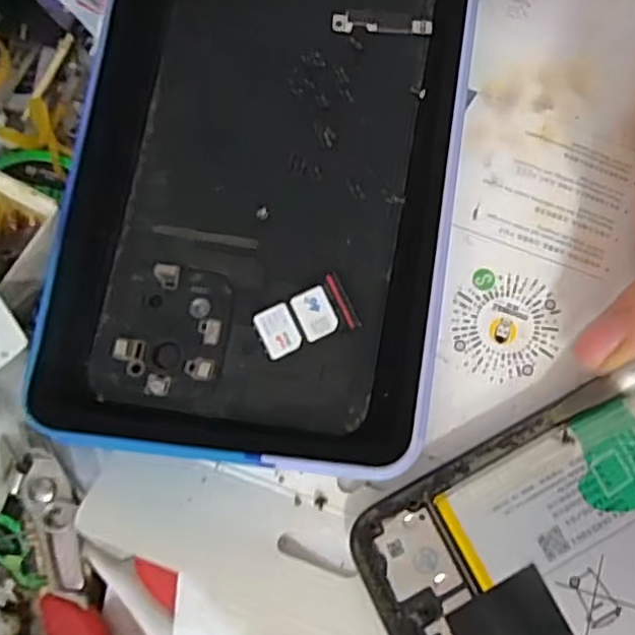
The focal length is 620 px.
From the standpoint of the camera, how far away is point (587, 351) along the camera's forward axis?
14.5 cm

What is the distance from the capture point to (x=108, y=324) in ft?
0.570

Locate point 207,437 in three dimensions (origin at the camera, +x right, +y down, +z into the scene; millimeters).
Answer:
(-25, 30, 160)

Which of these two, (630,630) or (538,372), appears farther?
(538,372)

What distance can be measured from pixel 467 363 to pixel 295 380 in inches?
1.84

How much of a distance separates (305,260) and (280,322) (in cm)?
1.8

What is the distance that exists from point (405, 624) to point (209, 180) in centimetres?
12.4

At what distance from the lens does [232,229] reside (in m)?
0.175

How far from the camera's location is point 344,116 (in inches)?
6.90

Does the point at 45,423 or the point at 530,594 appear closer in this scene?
the point at 530,594

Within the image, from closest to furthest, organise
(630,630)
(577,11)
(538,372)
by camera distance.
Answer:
(630,630)
(538,372)
(577,11)

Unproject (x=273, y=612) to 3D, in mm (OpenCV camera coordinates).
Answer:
(-9, 72, 153)

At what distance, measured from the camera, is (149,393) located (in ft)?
0.553

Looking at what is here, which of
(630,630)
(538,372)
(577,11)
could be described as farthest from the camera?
(577,11)

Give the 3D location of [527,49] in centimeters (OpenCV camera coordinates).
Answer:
(6.5, -8.0, 18.3)

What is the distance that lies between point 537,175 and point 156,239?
0.107m

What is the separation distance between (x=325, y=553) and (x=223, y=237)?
3.43 inches

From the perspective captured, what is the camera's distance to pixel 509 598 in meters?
0.139

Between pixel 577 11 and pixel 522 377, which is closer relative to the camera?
pixel 522 377

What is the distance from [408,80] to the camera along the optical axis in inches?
6.95

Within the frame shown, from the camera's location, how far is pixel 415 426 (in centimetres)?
15.8

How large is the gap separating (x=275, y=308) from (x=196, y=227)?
31mm

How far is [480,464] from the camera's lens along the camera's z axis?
0.501 feet
